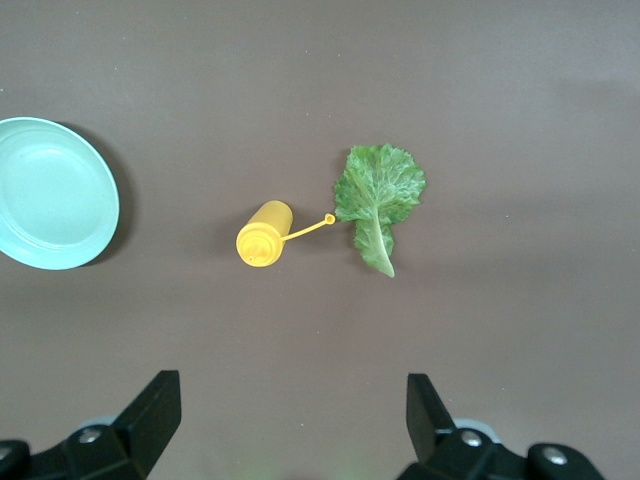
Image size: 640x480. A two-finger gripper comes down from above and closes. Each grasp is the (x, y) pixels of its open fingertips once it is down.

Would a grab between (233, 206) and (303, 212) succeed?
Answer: No

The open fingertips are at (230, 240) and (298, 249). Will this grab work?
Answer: Yes

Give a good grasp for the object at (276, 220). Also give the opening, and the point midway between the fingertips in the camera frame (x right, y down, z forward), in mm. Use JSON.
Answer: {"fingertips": [[233, 224], [290, 254]], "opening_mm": 67, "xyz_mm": [-63, -2, 410]}

